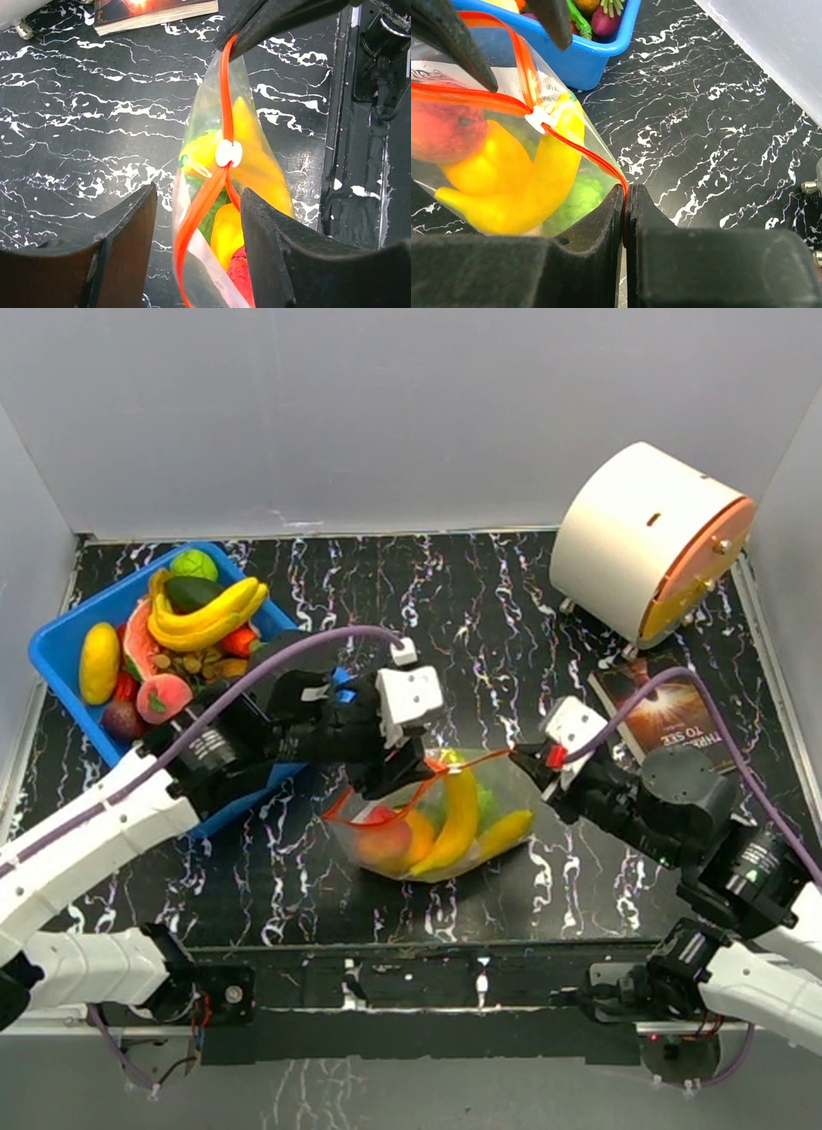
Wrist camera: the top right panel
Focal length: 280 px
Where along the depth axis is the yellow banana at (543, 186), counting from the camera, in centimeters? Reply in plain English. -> The z-distance from the camera to the yellow banana at (543, 186) is 18.4 cm.
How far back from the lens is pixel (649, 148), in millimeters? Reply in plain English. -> The estimated depth of pixel (649, 148) from the camera is 452 mm.
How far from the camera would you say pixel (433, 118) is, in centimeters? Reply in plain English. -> The camera is separated from pixel (433, 118) by 18.1 cm.
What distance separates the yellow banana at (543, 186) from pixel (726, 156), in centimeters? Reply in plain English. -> Between the yellow banana at (543, 186) and pixel (726, 156), the distance is 37.9 cm.
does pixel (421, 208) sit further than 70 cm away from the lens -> No
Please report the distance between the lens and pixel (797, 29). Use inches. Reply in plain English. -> The distance between the lens and pixel (797, 29) is 21.7 in.
